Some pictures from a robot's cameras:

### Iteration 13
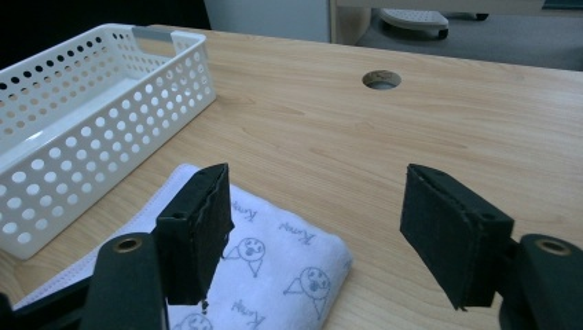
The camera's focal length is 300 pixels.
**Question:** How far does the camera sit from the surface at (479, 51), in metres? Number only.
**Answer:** 1.506

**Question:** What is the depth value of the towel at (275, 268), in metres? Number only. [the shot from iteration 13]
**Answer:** 0.194

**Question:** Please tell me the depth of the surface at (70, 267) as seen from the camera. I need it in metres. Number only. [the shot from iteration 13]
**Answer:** 0.219


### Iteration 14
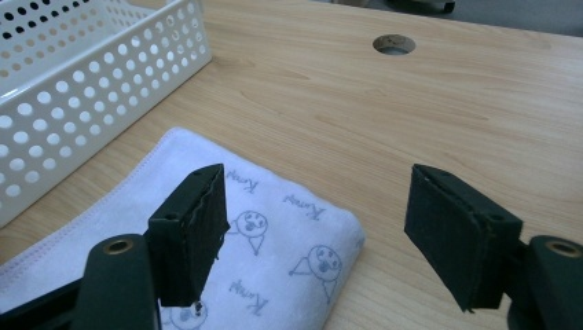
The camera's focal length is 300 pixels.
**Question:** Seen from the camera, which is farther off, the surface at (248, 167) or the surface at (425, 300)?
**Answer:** surface at (248, 167)

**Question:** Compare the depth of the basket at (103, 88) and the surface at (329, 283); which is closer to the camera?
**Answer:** surface at (329, 283)

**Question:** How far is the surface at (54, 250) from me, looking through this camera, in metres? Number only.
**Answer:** 0.184

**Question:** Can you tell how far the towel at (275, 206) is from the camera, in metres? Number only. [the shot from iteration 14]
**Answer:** 0.187

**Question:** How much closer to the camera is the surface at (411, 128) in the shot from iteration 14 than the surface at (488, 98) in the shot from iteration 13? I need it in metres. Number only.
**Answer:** 0.073

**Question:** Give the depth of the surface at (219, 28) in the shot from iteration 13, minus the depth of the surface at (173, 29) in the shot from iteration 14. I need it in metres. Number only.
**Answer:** 1.287

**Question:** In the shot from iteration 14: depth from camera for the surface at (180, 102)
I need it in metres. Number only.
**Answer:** 0.317

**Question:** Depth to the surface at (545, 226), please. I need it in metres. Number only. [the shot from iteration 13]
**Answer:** 0.223

